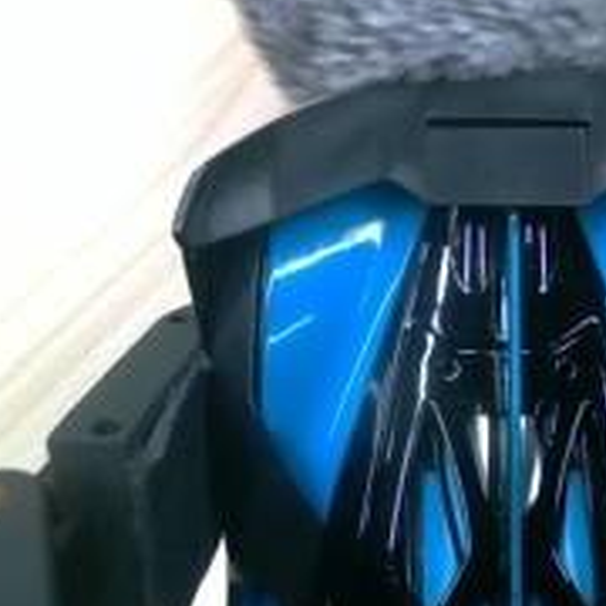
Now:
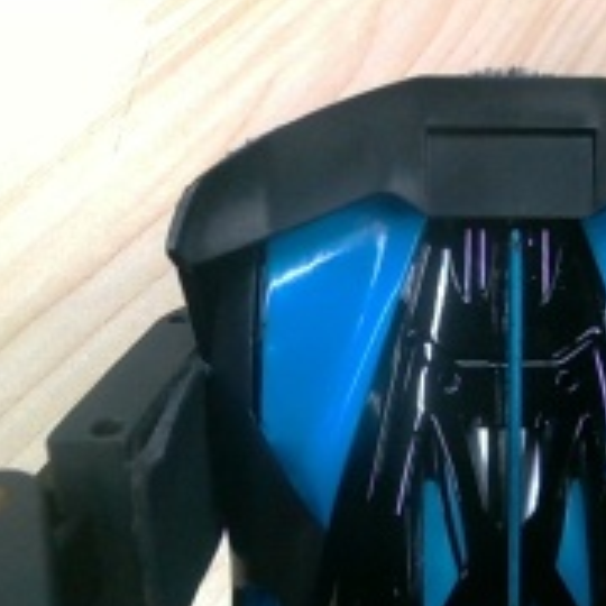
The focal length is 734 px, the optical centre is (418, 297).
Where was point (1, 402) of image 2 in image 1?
[8, 365]
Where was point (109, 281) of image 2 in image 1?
[112, 245]
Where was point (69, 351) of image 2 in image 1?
[73, 314]
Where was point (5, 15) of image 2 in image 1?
[6, 3]
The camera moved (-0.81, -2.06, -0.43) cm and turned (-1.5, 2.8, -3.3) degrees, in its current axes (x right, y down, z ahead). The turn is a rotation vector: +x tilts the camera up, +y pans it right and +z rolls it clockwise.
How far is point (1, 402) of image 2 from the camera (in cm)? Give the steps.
In image 1: (8, 365)
Lens distortion: small
With the camera's turn undone = (8, 365) rotated by (1.5, -2.8, 3.3) degrees = (-42, 322)
Disparity in y = 322 − 402 = -80 px
Pixels from centre = 322 − 297 = 25 px
Depth = (focal length × move down − pixels from centre × move ahead) ÷ disparity = (734 × (-2.06) − 25 × (-0.43)) ÷ (-80) = (-1512.04 − (-10.75)) ÷ (-80) = -1501.29 ÷ (-80) = 18.8 cm
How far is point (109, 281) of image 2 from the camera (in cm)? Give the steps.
In image 1: (112, 245)
Lens distortion: small
With the camera's turn undone = (112, 245) rotated by (1.5, -2.8, 3.3) degrees = (72, 205)
Disparity in y = 205 − 281 = -76 px
Pixels from centre = 205 − 297 = -92 px
Depth = (focal length × move down − pixels from centre × move ahead) ÷ disparity = (734 × (-2.06) − (-92) × (-0.43)) ÷ (-76) = (-1512.04 − 39.56) ÷ (-76) = -1551.6 ÷ (-76) = 20.4 cm
